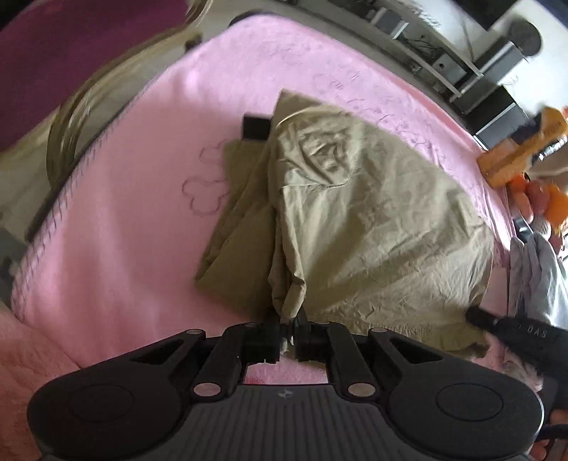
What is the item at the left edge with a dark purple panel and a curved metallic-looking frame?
A chair
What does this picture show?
A black gripper is at a crumpled khaki garment lying on a pink embroidered cloth, with a chair on the left and assorted household items in the background.
how much further is the point at x=181, y=35 than the point at x=79, y=135 from the cam
Tell me briefly.
Estimated 7 cm.
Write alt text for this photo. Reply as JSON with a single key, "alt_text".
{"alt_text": "A black gripper reaching toward a khaki garment on a pink cloth-covered surface"}
What's nearer the camera in this picture, the point at x=187, y=235 or the point at x=426, y=92? Tell me briefly.
The point at x=187, y=235 is in front.
Now determine: the point at x=370, y=96 or the crumpled khaki garment at x=365, y=220, which is farther from the camera? Tell me briefly.
The point at x=370, y=96, I'd say.
How far away does the pink blanket at x=135, y=220 sit from the point where this was shot? Tell me briefly.
15 cm or so.
